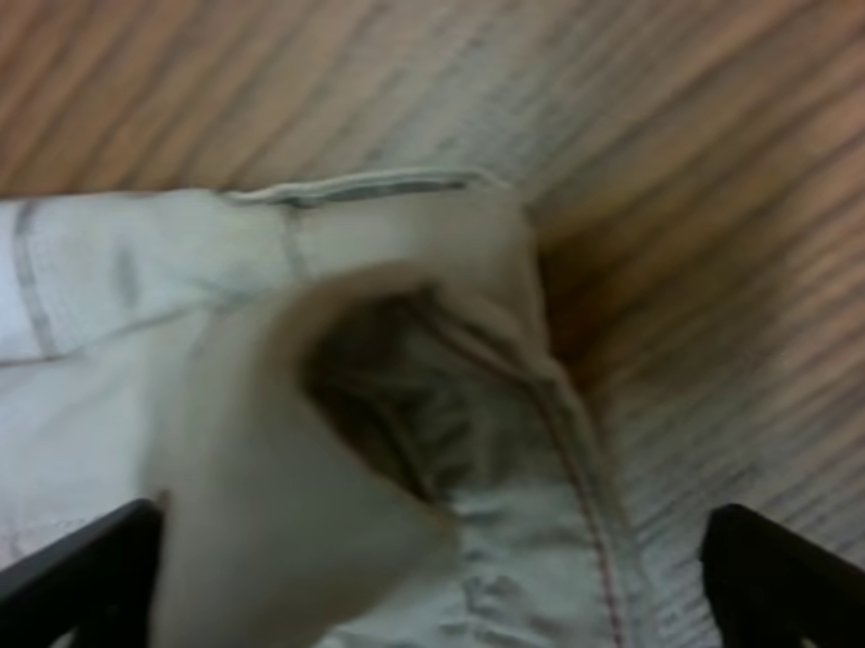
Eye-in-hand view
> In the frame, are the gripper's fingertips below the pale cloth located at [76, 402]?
yes
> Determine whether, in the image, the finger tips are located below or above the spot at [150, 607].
above
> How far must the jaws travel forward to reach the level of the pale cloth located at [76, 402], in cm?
4.6 cm
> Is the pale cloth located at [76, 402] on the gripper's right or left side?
left
